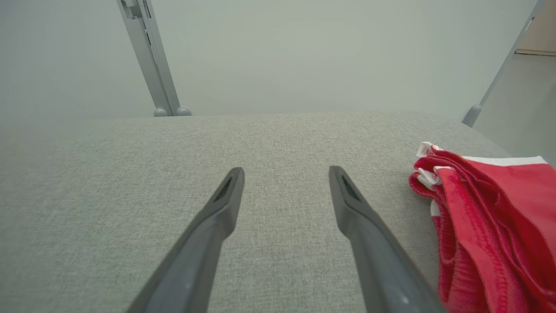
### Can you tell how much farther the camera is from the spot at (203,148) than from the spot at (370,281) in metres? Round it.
Roughly 0.19 m.

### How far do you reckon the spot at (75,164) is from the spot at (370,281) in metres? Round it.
Roughly 0.30 m.

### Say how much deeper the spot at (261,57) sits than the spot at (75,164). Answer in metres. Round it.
Roughly 0.33 m.

